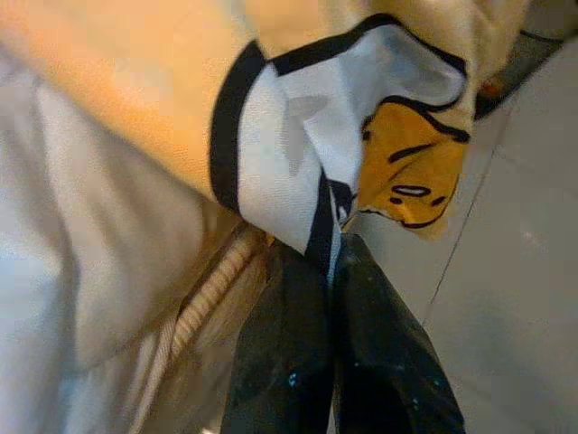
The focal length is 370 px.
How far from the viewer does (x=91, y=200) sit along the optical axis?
3.36 inches

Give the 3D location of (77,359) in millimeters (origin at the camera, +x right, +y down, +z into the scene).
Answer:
(-52, 34, 89)

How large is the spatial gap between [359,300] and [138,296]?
61 mm

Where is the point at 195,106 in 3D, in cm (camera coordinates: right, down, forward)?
(-1.7, -1.9, 6.2)

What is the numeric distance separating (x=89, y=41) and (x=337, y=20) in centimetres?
7.5

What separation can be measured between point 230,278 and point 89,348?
55mm

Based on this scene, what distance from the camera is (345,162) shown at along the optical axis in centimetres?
9.1

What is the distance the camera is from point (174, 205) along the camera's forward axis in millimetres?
100

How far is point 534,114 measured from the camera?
907 millimetres

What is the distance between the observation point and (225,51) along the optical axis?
0.06 metres

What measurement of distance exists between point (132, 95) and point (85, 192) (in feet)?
0.11

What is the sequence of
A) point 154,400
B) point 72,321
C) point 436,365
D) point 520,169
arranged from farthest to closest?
1. point 520,169
2. point 154,400
3. point 72,321
4. point 436,365

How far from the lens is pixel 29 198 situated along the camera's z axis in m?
0.08

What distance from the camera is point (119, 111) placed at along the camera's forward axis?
66 mm

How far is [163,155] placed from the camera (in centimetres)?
6.7

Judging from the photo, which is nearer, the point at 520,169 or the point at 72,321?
the point at 72,321

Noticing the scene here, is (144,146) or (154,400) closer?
(144,146)

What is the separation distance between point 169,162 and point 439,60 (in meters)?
0.16

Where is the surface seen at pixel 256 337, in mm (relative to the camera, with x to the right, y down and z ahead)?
(-6, 21, 64)

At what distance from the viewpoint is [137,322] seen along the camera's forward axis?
10.2cm

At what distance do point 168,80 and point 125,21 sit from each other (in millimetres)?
14

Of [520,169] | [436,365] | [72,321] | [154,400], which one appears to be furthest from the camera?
[520,169]
